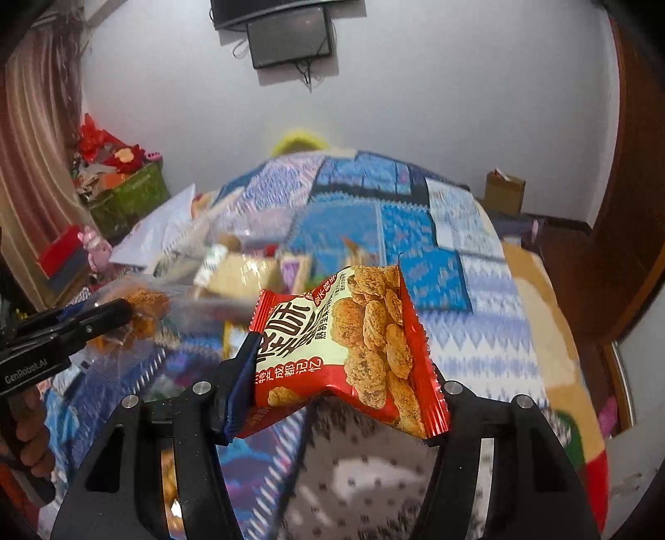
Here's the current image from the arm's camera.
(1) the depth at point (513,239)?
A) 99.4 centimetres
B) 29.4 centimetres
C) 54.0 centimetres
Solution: A
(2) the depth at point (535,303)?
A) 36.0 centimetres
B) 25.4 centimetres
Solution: B
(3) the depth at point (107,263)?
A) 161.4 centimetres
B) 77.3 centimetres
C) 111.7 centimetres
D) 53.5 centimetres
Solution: B
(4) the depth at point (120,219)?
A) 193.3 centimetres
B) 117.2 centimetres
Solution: B
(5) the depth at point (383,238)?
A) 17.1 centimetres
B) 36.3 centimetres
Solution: B
